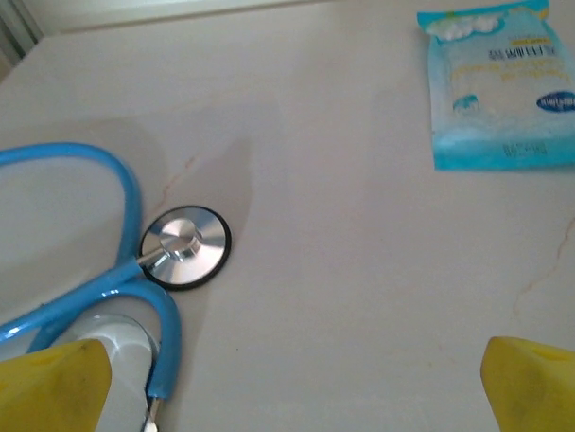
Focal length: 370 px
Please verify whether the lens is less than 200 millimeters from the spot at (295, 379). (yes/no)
yes
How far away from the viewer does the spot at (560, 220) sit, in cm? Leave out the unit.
17.6
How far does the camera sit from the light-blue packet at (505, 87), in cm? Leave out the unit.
23.3
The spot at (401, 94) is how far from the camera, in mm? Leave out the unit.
255
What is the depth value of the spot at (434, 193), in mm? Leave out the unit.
196
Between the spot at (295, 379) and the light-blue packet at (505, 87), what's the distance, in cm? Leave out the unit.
21.7
